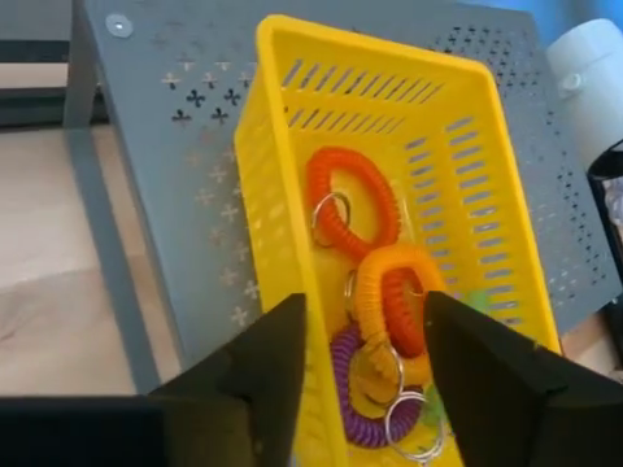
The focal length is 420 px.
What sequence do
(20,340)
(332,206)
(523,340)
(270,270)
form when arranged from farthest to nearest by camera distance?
(20,340), (332,206), (270,270), (523,340)

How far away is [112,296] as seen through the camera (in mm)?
282

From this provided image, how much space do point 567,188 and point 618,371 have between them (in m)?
0.418

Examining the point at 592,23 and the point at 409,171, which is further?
the point at 592,23

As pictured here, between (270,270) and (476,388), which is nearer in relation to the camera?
(476,388)

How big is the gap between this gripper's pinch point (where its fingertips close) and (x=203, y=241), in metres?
0.078

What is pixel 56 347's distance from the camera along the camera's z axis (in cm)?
26.2

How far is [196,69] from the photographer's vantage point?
0.172 meters

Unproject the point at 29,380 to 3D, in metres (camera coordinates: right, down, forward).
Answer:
(-0.165, 0.087, 0.252)

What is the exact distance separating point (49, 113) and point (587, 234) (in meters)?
0.383

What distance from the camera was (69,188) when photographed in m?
0.282

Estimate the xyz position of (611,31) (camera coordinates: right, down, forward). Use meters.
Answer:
(0.332, -0.223, 0.446)

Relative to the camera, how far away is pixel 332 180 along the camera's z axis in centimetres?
18.3

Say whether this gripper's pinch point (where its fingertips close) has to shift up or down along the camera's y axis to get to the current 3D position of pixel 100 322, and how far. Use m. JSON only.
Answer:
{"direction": "down", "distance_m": 0.037}

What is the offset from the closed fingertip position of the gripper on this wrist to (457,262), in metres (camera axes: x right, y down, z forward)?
(0.051, -0.007, 0.079)

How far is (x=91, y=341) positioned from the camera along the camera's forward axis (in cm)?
27.1

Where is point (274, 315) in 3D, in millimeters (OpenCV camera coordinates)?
(-8, 18, 90)

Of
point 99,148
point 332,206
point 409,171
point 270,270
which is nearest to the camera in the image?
point 270,270

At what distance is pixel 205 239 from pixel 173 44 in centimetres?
7.9

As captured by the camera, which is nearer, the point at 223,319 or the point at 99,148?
the point at 223,319

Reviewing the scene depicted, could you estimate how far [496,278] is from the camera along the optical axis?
0.176 metres

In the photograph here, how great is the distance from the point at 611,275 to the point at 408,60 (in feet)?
0.856

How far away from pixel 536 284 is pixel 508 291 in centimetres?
1.2

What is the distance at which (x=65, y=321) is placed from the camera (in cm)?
26.7

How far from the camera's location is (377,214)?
18.9cm

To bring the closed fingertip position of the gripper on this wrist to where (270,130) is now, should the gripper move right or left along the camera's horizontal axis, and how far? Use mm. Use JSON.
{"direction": "left", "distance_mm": 28}

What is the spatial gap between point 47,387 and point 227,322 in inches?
6.68
